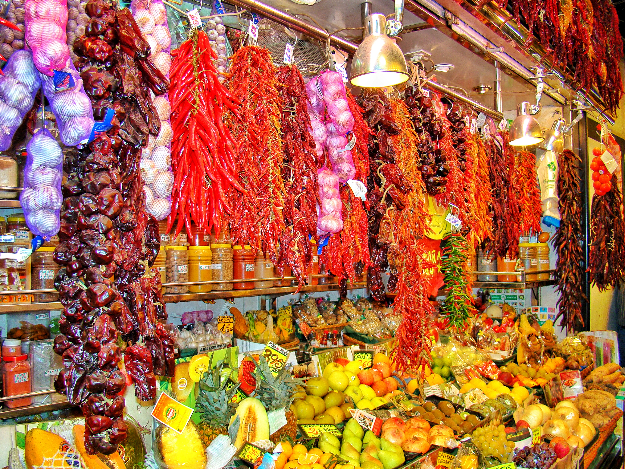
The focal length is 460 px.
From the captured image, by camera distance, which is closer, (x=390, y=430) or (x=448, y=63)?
(x=390, y=430)

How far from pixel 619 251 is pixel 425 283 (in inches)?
174

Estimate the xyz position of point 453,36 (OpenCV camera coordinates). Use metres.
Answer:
(0.92, -1.29, 3.00)

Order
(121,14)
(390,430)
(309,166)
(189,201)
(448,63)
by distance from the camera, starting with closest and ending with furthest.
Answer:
1. (121,14)
2. (189,201)
3. (309,166)
4. (390,430)
5. (448,63)

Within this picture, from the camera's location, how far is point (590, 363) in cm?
483

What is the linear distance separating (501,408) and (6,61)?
11.5 ft

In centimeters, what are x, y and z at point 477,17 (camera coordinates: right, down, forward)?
(105, -138, 295)

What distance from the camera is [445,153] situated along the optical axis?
299 centimetres

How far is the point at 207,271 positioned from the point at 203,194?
151 centimetres

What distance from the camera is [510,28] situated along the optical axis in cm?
324

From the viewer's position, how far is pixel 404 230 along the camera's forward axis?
273 cm

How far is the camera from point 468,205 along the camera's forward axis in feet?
10.9

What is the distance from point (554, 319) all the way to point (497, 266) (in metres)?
1.25

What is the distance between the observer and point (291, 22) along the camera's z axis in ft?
7.30

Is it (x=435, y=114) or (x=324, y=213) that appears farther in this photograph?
(x=435, y=114)

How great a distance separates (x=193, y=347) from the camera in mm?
3441

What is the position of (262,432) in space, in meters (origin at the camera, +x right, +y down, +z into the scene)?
(-0.27, 1.07, 2.50)

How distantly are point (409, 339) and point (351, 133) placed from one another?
51.4 inches

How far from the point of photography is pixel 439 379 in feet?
12.7

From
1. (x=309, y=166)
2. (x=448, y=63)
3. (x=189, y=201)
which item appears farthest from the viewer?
(x=448, y=63)

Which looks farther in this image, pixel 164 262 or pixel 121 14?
pixel 164 262

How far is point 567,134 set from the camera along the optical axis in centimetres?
552

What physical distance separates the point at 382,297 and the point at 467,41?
1.81 meters
